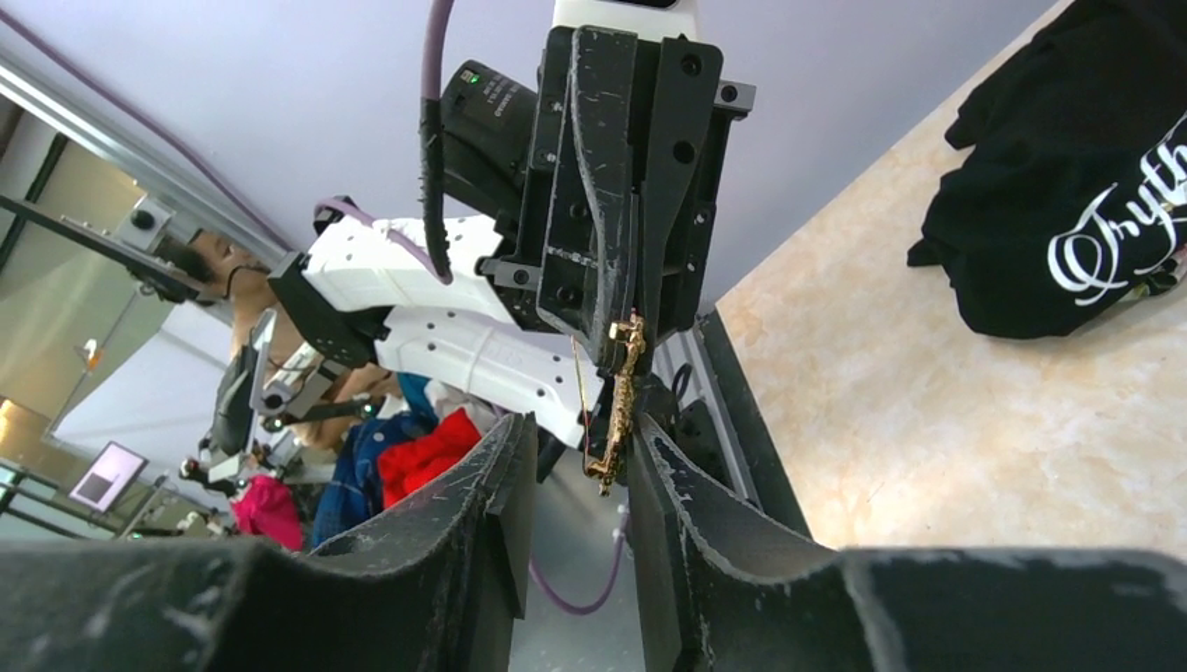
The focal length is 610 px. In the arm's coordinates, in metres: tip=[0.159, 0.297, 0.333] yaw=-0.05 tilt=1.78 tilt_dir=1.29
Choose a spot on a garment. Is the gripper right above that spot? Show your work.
Garment: pixel (1057, 213)
Where the gripper would land: below the picture
Gap right in the picture ≈ 0.188 m
Gap up in the picture ≈ 0.254 m
Picture right, in the arm's axes = (cos(yaw), sin(yaw)) = (cos(-0.05), sin(-0.05)) = (0.999, -0.050)
Picture up, in the arm's axes = (-sin(yaw), cos(yaw)) = (0.050, 0.999)
Move = gap right * picture right + gap up * picture up = 0.188 * (0.999, -0.050) + 0.254 * (0.050, 0.999) = (0.201, 0.244) m
Target = tip + move = (0.159, 0.297) + (0.201, 0.244) = (0.360, 0.541) m
Length of the move = sqrt(0.201^2 + 0.244^2) = 0.316 m
Lined up (within 0.02 m)? 0.316 >= 0.02, so no
